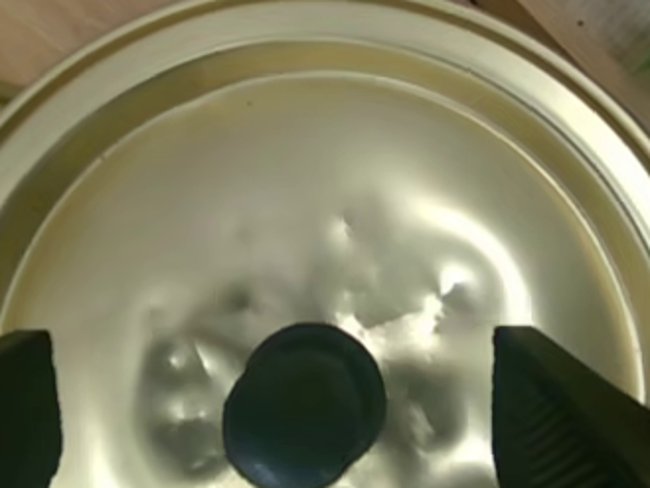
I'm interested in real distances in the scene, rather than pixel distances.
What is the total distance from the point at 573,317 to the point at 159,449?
0.279ft

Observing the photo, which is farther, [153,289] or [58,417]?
[153,289]

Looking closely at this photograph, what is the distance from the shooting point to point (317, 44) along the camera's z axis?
156 millimetres

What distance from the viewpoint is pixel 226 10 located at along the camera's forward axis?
0.154 metres

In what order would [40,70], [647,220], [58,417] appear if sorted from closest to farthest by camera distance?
[58,417], [647,220], [40,70]

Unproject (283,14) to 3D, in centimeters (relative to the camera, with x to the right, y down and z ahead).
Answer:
(-0.9, -4.7, 15.4)

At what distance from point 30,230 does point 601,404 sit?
0.119 metres

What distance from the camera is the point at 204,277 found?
156 mm

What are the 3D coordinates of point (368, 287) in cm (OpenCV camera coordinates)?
(0.9, 0.8, 15.2)

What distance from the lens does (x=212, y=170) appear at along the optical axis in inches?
6.26

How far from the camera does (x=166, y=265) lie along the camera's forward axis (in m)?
0.157

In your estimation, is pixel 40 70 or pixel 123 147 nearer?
pixel 123 147

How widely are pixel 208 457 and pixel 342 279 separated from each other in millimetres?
42

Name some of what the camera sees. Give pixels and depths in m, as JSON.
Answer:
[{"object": "lid", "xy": [362, 149], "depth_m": 0.157}]

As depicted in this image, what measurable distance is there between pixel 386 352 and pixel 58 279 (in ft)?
0.226

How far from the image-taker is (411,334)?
0.151 metres

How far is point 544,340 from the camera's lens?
4.26 inches

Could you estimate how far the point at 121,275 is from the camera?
159 mm
